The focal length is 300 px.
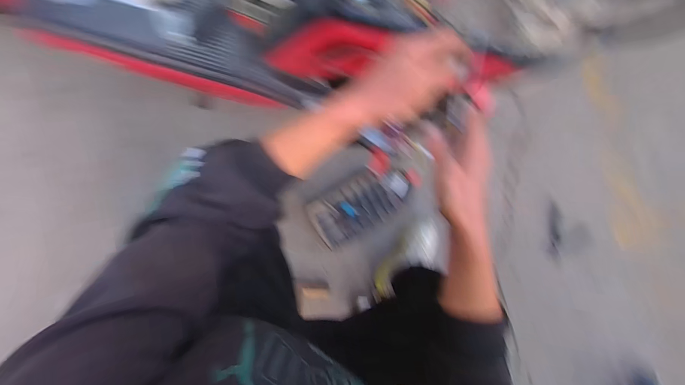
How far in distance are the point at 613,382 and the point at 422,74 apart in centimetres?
136.1

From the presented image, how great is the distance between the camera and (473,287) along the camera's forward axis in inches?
14.02

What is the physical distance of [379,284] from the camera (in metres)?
0.90

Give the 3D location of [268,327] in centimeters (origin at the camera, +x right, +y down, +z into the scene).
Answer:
(-9.1, 16.6, 36.7)

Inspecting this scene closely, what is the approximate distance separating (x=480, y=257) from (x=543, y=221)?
2.680 ft

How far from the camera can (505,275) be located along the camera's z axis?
103.4 cm

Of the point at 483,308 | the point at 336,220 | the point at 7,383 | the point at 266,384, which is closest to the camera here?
the point at 7,383

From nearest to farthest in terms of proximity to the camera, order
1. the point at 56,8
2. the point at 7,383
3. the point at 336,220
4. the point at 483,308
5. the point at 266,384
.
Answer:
the point at 7,383 < the point at 266,384 < the point at 483,308 < the point at 56,8 < the point at 336,220

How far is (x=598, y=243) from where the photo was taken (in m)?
1.06

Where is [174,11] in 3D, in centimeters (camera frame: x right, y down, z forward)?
(-31.3, -33.7, 55.2)

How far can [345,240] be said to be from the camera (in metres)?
0.91

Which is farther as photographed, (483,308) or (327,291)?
(327,291)

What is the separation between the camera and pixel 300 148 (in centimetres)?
34.6

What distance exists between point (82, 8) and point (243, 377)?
678mm

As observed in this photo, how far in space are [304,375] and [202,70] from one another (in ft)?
1.85

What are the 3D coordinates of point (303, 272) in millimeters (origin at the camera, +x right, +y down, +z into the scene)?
(-116, 235, 878)

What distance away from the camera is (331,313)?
2.959 feet

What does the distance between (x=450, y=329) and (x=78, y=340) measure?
0.37m

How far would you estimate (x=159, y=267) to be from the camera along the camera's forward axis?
247 millimetres

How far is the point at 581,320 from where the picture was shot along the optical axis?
105.6 cm

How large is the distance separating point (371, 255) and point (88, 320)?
2.667ft

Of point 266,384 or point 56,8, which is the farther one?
point 56,8

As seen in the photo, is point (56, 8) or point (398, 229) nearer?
point (56, 8)
